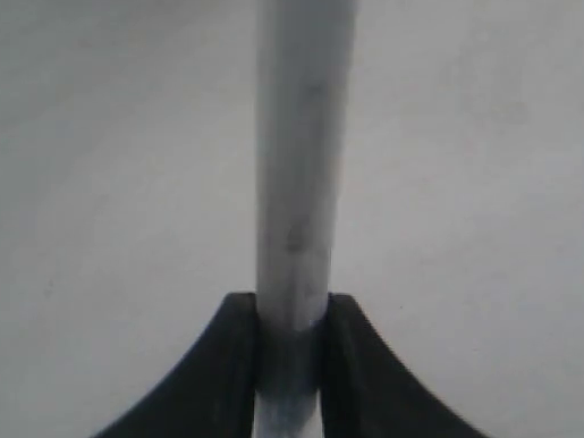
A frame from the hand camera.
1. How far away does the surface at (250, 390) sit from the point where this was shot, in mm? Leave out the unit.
98
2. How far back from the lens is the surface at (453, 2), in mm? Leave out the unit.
207
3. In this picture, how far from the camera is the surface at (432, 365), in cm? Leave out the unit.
24.5
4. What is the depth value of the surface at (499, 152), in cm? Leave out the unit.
22.0
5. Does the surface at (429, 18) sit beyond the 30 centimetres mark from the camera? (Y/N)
N
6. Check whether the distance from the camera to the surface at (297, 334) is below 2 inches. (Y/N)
N
